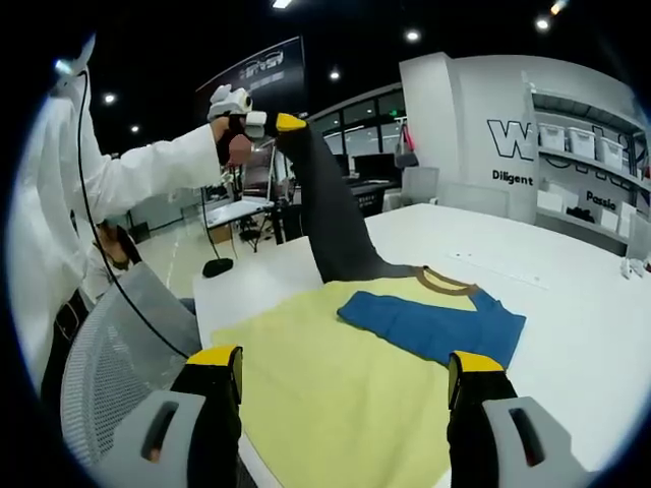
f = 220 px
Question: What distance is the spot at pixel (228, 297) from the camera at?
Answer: approximately 0.421 m

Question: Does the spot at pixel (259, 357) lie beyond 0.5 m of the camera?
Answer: no

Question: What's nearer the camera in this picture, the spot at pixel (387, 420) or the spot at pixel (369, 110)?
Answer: the spot at pixel (387, 420)

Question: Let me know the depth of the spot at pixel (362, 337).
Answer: approximately 0.291 m

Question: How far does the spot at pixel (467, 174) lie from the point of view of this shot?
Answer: approximately 2.158 m

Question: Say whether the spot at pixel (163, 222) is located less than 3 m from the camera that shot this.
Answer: no

